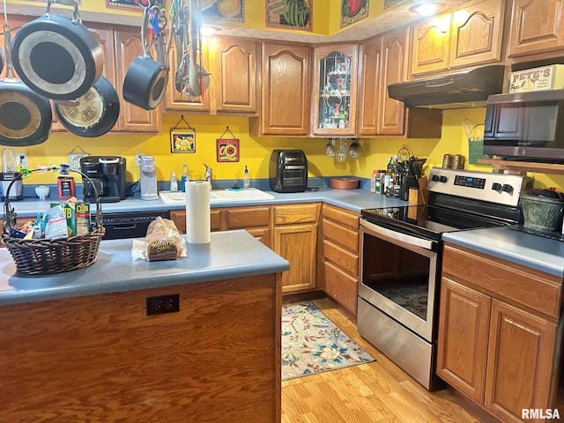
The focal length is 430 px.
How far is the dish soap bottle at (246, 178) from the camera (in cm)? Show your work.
Endpoints: (246, 165), (245, 189)
Physical size ≈ 21.5 cm
Size in pixels = √((246 - 245)² + (189 - 165)²) = 24 px
Distance = focal length · physical size / size in pixels = 430 · 21.5 / 24 = 385.2 cm
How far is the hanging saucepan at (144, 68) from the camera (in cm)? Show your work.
Endpoints: (149, 7), (123, 99)
Physical size ≈ 35.2 cm
Size in pixels = √((149 - 123)² + (99 - 7)²) = 96 px
Distance = focal length · physical size / size in pixels = 430 · 35.2 / 96 = 157.7 cm
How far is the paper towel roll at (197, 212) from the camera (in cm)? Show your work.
Endpoints: (197, 181), (198, 244)
Physical size ≈ 26.8 cm
Size in pixels = √((198 - 197)² + (244 - 181)²) = 63 px
Distance = focal length · physical size / size in pixels = 430 · 26.8 / 63 = 182.9 cm
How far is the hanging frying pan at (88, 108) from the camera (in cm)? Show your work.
Endpoints: (59, 122), (116, 91)
Physical size ≈ 24.5 cm
Size in pixels = √((116 - 59)² + (122 - 91)²) = 65 px
Distance = focal length · physical size / size in pixels = 430 · 24.5 / 65 = 162.1 cm
